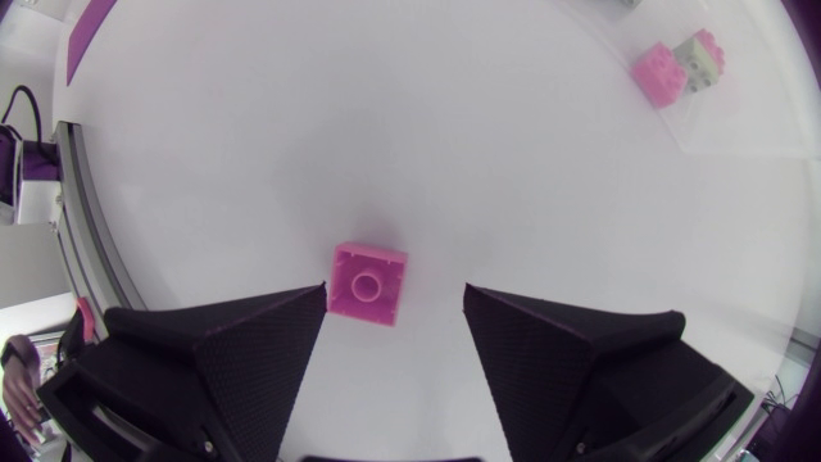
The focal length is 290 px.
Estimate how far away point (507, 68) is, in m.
0.134
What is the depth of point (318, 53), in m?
0.142
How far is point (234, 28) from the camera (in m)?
0.147
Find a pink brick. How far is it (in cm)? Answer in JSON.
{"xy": [368, 267], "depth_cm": 12.8}
